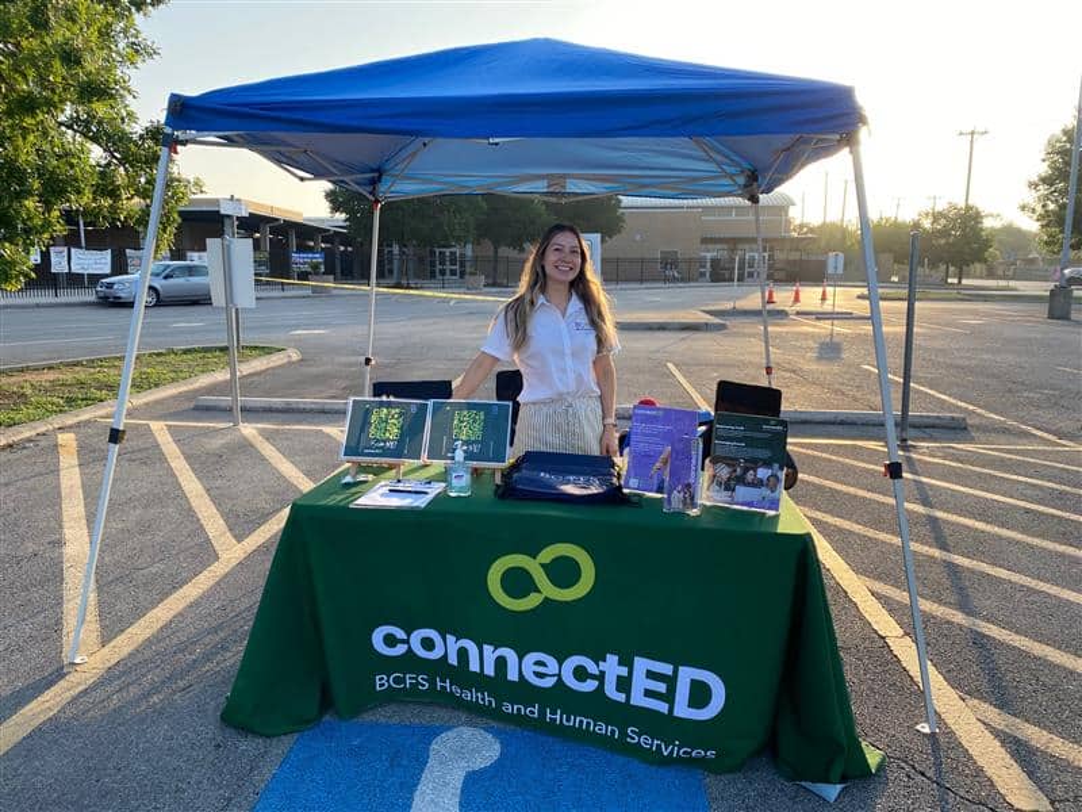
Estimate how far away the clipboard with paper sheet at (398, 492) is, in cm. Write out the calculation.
Edges: (351, 506), (445, 485)
Real span ≈ 39.3 cm
Apparent span = sqrt((445 - 351)^2 + (506 - 485)^2) = 96 px
Focal length ≈ 740 px
Depth = focal length * real span / apparent span = 740 * 39.3 / 96 = 302.9 cm
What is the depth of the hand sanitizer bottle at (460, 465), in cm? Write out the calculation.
Edges: (461, 441), (458, 496)
Real span ≈ 23.1 cm
Apparent span = sqrt((461 - 458)^2 + (496 - 441)^2) = 55 px
Depth = focal length * real span / apparent span = 740 * 23.1 / 55 = 310.8 cm
